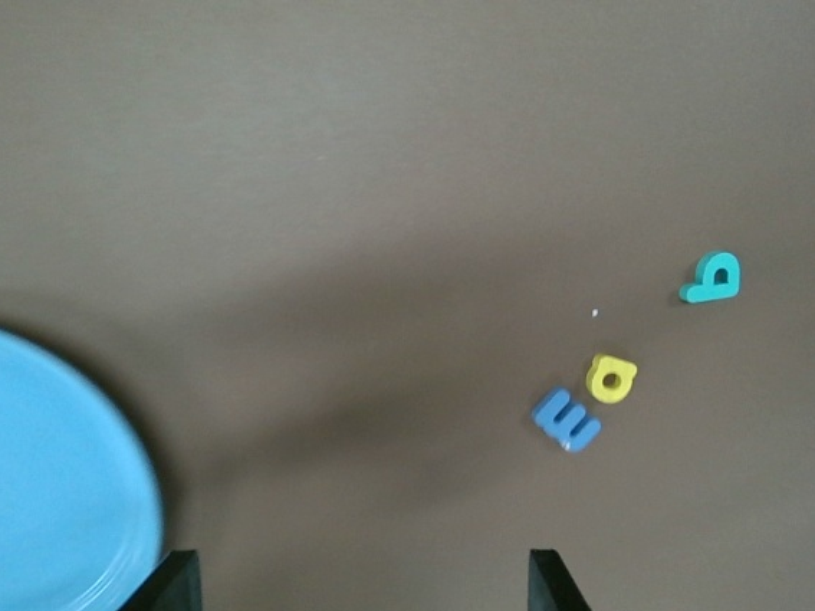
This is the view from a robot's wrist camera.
Q1. What's the along-axis gap between the gripper tips and the blue plate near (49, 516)? Answer in meters. Roughly is fine.
A1. ~0.11 meters

Q2. Say whether the blue plate is left of the gripper. (yes/no)
A2. yes

